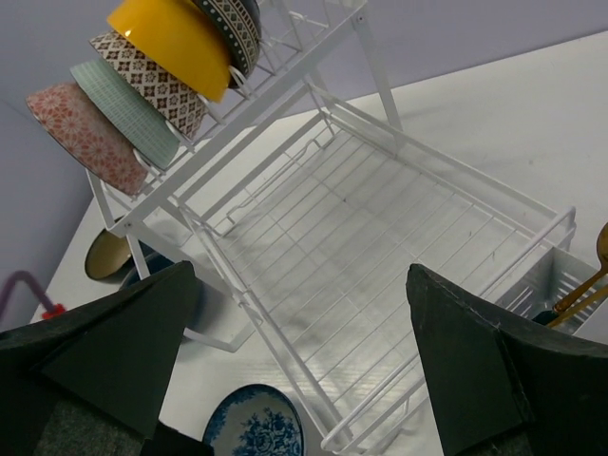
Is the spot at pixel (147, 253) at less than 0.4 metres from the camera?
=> No.
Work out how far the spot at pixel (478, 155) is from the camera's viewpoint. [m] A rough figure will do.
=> Around 0.49 metres.
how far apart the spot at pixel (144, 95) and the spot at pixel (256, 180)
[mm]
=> Around 360 millimetres.
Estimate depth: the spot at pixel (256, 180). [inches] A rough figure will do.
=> Around 26 inches.
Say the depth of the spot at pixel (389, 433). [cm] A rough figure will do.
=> Around 36 centimetres.
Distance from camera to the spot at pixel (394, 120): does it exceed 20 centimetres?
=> Yes.
